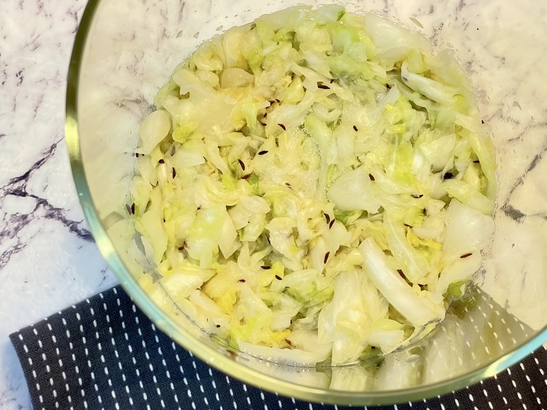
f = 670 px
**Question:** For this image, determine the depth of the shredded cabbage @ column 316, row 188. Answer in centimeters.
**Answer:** 30.4

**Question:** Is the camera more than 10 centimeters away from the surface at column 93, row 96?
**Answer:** Yes

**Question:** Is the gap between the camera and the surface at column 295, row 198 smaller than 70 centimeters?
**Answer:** Yes

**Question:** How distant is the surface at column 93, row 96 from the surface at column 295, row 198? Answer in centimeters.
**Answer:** 9.6

